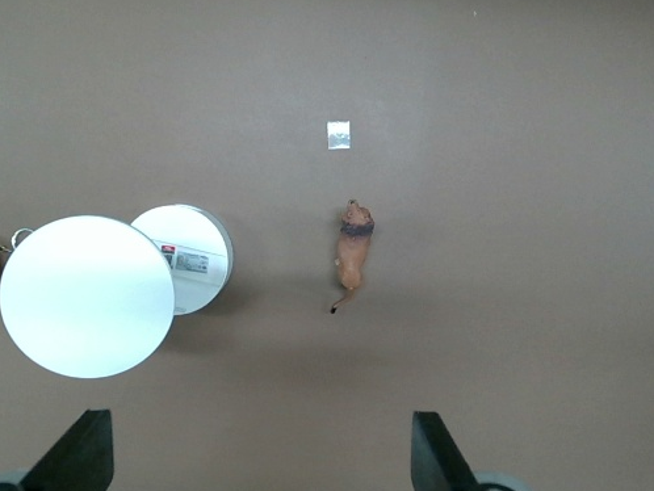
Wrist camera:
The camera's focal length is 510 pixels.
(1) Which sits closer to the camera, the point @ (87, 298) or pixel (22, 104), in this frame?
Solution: The point @ (87, 298).
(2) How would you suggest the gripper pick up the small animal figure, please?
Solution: Gently, around the middle of its body.
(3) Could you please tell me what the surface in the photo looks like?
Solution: It is a plain, brownish-grey surface.
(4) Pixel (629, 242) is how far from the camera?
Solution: Roughly 582 mm.
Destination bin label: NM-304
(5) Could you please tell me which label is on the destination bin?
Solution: The destination bin is labelled NM-304.
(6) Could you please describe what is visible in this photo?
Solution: A small tawny lion figurine with a dark band around its neck area lies near the middle of a plain brownish-grey surface, with a small shiny square above it. Two white round objects overlap on the left, one of them carrying printed labels. Dark gripper fingers show at the bottom edge.
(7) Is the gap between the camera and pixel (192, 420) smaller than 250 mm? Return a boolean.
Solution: False
